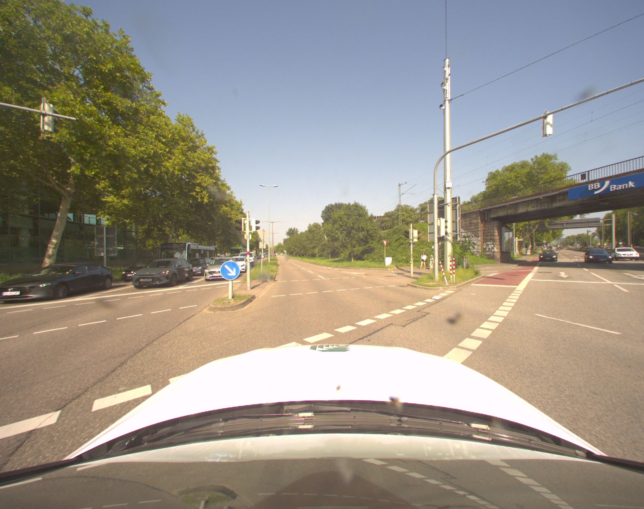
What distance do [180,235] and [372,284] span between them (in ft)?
122

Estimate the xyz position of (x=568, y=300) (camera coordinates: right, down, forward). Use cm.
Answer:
(745, 143, 741)

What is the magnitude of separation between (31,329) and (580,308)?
13.5m

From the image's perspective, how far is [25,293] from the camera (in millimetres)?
9069

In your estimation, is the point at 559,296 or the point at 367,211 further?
the point at 367,211

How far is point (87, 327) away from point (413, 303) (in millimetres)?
8322

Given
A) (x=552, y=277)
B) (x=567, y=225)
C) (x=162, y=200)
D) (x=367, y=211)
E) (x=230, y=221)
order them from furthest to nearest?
(x=567, y=225) → (x=230, y=221) → (x=367, y=211) → (x=162, y=200) → (x=552, y=277)

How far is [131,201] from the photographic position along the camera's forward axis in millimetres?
24993

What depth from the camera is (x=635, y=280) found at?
11.9 metres

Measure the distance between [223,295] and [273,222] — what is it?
55.7m

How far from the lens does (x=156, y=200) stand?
24.6 metres

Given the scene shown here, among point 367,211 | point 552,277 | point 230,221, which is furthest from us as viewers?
point 230,221

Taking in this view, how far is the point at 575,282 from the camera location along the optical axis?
1122 centimetres

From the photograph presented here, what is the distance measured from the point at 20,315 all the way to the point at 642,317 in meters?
15.8

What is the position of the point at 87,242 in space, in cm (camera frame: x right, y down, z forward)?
(-4002, -174, 4034)

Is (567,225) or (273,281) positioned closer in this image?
(273,281)

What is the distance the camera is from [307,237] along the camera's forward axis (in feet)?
213

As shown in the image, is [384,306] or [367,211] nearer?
[384,306]

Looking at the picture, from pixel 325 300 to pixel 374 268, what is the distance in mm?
17720

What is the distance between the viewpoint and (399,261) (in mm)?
28263

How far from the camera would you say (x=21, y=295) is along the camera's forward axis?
901cm

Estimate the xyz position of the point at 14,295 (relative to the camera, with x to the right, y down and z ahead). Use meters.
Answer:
(-11.58, 1.56, 8.94)

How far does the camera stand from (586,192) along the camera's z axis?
1832cm
